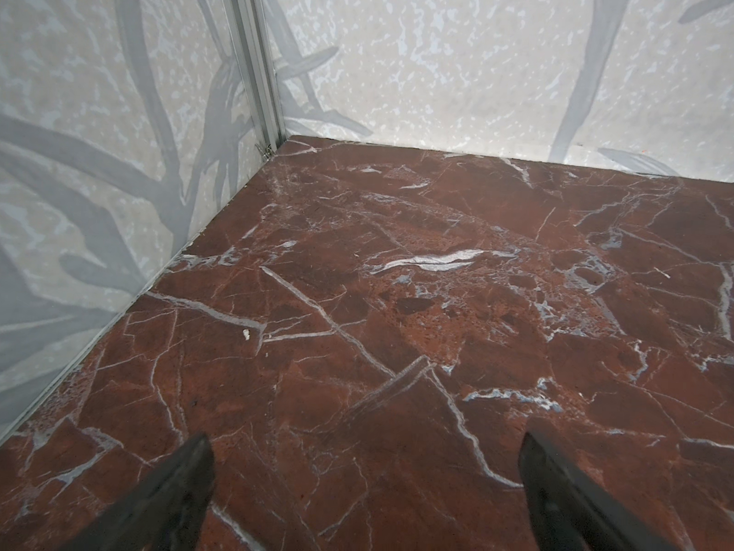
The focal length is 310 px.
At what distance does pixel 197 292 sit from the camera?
243 millimetres

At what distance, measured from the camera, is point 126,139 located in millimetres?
275

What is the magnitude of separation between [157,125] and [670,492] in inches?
17.72

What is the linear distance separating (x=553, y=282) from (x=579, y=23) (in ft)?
0.852

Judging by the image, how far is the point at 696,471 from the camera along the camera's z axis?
0.518 ft

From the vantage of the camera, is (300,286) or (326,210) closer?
(300,286)

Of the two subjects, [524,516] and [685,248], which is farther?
[685,248]

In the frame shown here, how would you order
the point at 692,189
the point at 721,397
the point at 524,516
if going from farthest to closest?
the point at 692,189
the point at 721,397
the point at 524,516

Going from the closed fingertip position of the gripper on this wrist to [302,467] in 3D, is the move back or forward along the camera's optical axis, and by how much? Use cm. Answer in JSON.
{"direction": "forward", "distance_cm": 6.8}

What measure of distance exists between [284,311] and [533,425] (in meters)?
0.173

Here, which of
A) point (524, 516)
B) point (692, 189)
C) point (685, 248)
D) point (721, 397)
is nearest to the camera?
point (524, 516)

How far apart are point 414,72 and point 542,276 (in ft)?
0.909

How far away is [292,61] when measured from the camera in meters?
0.402

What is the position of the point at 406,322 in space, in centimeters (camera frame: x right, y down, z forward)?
(2.8, 3.1, 22.1)

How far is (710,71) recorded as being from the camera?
0.309 metres

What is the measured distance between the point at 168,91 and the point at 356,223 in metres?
0.225

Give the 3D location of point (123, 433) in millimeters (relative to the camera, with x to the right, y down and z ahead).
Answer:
(-138, 84, 175)

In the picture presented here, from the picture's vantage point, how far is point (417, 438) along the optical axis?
0.560ft

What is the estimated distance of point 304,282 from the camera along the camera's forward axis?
24.8 centimetres

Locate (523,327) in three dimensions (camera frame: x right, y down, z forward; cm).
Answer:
(10.9, 3.4, 21.6)

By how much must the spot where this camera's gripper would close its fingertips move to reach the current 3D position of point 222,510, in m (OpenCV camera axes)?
(-0.069, 0.056, 0.056)

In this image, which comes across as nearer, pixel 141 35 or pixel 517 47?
pixel 141 35

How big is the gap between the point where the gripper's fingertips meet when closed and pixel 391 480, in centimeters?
8.0

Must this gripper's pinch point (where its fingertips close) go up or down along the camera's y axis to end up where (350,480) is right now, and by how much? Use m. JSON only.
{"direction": "down", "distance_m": 0.047}

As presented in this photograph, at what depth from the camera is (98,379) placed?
19.6 centimetres

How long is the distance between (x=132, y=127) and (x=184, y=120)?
6.0 centimetres

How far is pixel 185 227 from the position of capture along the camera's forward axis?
353 mm
